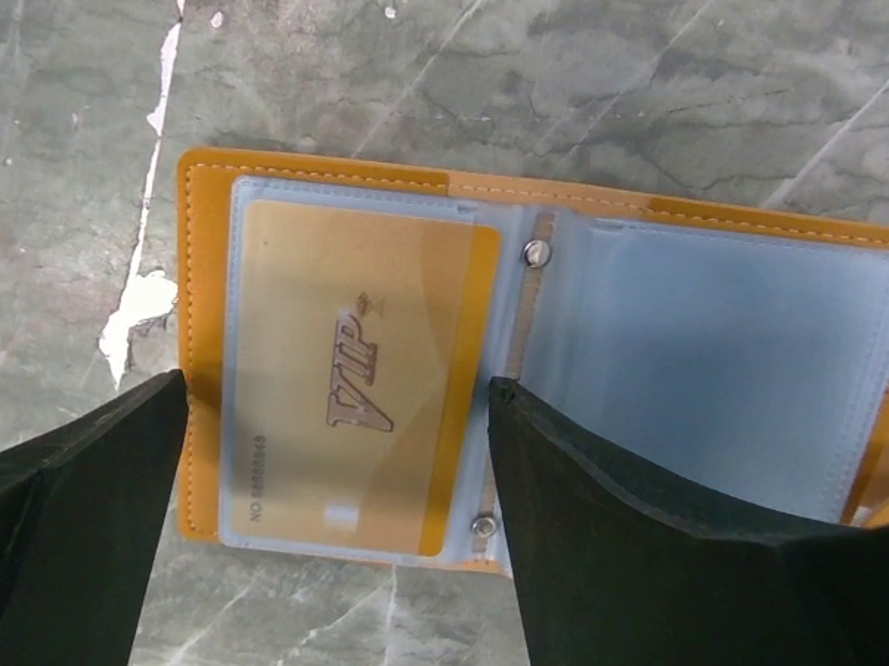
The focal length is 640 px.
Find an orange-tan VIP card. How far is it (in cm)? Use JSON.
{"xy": [361, 285], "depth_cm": 14.0}
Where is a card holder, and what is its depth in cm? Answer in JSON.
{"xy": [716, 327], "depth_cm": 13.9}
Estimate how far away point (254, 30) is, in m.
0.135
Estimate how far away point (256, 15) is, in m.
0.134
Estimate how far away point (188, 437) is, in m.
0.161
